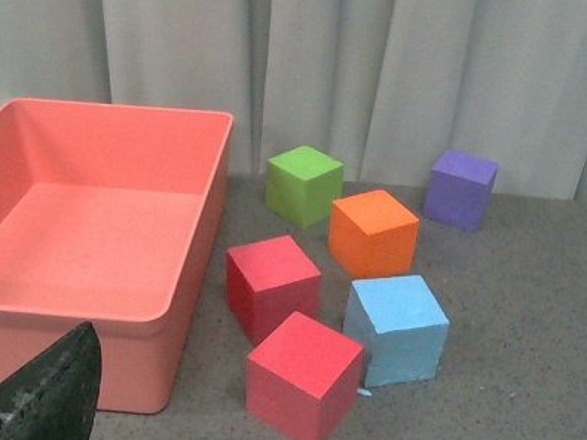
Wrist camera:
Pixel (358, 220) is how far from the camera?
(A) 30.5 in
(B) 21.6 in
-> B
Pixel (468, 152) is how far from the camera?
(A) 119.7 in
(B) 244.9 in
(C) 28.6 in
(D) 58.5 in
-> C
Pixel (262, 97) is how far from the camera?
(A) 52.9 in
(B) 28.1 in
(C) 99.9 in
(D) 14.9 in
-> B
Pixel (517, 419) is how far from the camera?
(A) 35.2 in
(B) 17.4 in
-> B
